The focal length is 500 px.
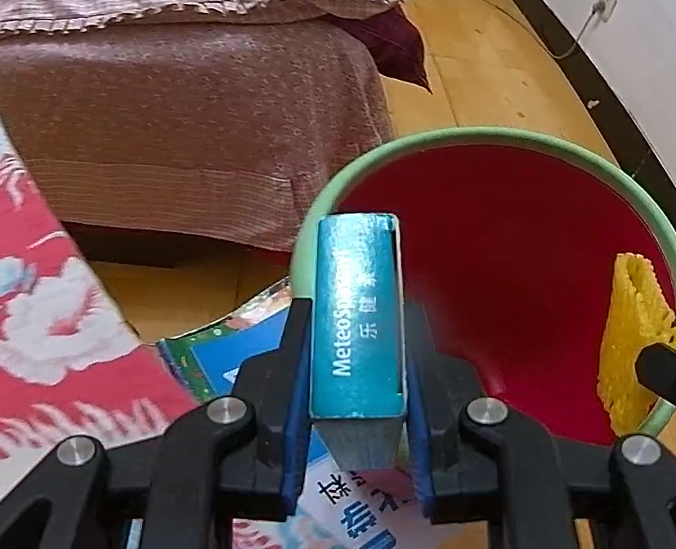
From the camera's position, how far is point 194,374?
0.448 meters

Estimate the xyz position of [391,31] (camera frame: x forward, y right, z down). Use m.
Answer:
(0.583, 0.068, -0.307)

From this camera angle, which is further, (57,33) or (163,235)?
(163,235)

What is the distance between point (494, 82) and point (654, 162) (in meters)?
0.542

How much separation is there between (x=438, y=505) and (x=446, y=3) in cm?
195.8

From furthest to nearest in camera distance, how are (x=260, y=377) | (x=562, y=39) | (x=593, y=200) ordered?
(x=562, y=39) > (x=593, y=200) > (x=260, y=377)

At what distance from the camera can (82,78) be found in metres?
0.512

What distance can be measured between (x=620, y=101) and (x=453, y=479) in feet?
4.858

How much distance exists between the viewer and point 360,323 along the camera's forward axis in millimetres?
105

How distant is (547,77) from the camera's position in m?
1.457

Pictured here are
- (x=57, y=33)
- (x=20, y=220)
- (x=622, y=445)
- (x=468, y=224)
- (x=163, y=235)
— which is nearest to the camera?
(x=622, y=445)

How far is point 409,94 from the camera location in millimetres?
1259

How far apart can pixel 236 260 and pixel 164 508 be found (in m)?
0.812

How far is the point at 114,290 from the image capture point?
2.607ft

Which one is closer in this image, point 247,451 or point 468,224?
point 247,451

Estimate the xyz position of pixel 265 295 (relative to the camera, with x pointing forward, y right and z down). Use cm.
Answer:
(53.1, -7.7, 2.3)

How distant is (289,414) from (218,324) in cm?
43.1

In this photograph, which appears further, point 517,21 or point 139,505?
point 517,21

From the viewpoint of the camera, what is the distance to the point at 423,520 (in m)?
0.416

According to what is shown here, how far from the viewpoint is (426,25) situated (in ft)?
5.021

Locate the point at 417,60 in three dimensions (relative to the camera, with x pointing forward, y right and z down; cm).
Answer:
(63.4, 10.8, -28.9)

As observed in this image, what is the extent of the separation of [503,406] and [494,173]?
0.951 ft

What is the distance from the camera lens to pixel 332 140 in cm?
62.4
